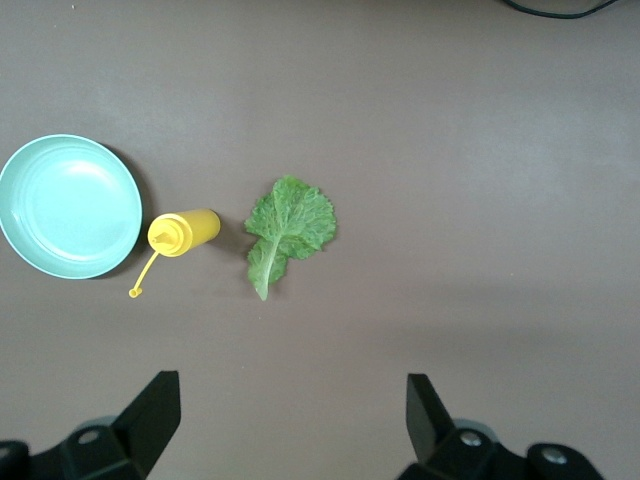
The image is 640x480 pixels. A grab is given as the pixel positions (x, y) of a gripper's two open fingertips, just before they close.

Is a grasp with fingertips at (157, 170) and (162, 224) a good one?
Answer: No

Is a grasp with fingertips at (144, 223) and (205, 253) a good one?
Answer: Yes

